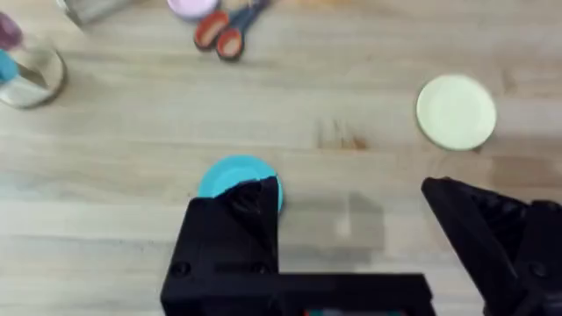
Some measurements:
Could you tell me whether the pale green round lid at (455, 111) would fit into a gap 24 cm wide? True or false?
true

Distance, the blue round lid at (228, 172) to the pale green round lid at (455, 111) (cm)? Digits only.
34.1

